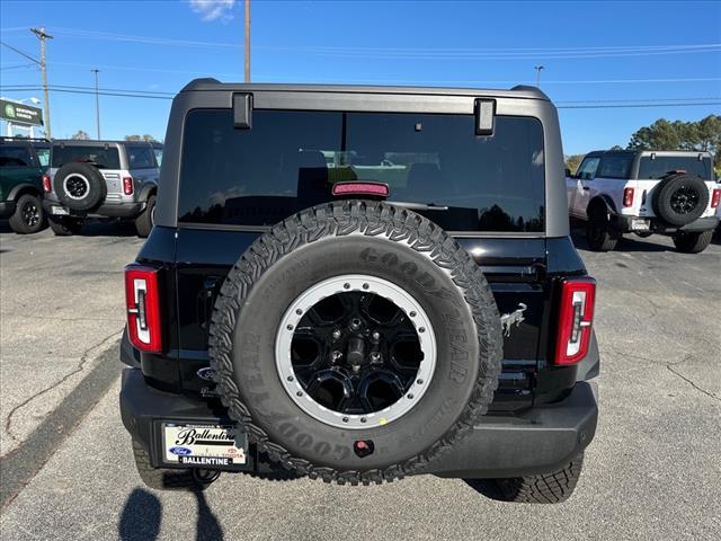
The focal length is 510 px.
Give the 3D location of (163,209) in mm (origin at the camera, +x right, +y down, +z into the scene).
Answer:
(-803, -251, 2102)

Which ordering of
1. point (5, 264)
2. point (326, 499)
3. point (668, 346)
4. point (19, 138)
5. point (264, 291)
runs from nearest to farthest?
point (264, 291), point (326, 499), point (668, 346), point (5, 264), point (19, 138)

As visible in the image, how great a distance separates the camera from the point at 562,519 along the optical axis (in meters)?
2.41

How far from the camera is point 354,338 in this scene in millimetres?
1802

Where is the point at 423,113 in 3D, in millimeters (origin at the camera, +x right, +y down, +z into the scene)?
(255, -640, 2098)

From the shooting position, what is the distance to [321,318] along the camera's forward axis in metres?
1.84

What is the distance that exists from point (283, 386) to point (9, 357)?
12.1 feet

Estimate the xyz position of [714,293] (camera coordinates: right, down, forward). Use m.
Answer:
(4.86, 0.32, 7.05)

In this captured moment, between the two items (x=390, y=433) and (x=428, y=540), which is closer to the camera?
(x=390, y=433)

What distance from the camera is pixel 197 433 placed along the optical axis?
6.52 feet

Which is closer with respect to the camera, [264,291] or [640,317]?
[264,291]

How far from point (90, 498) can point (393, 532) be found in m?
1.47

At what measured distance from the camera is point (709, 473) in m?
2.78

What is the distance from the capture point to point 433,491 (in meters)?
2.59

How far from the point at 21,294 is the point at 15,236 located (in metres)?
5.97

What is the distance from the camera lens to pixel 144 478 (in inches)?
99.6

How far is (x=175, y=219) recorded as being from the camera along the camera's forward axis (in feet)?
6.87

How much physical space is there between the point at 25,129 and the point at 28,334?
4263 centimetres

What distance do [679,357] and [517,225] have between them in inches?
136

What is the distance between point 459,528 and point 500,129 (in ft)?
5.81

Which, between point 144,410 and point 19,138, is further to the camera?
point 19,138

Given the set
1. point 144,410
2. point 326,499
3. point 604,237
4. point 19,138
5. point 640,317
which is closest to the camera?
point 144,410

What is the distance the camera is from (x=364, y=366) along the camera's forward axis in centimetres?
182
